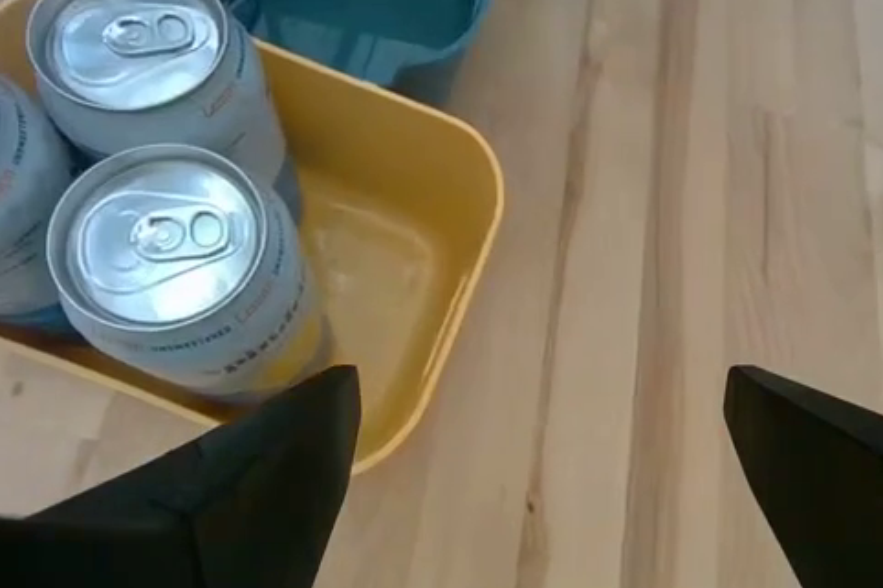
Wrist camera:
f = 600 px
Operator: Which direction of camera yaw, right or left, would take the silver-topped soda can at (178,266) farther from the middle of the image?
Robot: right
Operator: From the camera's view, to sweep the silver soda can at (147,63) away from the gripper, do you sweep to the right?
Robot: no
Operator: If the silver soda can at (147,63) were pushed farther away from the gripper in the camera view, which side of the gripper would it end up on, right or left?
Robot: left
Operator: To tap the silver-topped soda can at (178,266) on the edge farthest from the gripper, which edge should the gripper aim for, left or right as seen by the camera?
Robot: left
